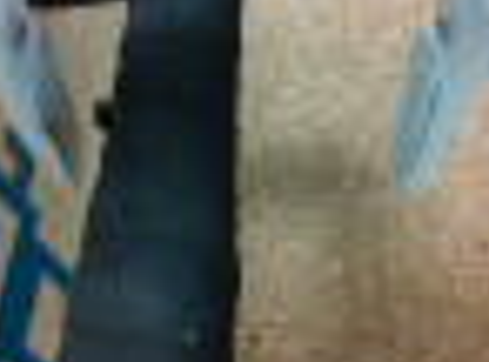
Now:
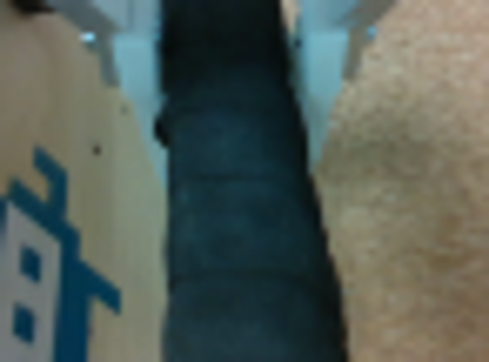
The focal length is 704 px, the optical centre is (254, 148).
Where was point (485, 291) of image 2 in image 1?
out of view
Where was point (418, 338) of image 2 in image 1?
out of view
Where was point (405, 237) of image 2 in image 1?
out of view
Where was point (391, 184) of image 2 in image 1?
out of view
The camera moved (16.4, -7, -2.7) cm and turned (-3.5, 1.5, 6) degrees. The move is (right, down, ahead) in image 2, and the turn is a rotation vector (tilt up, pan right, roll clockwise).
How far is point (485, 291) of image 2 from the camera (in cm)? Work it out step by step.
Same point in image 1: out of view, so can't triangulate
Depth ≈ 28.1 cm
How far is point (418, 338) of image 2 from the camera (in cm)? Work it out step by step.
Same point in image 1: out of view, so can't triangulate
Depth ≈ 27.9 cm
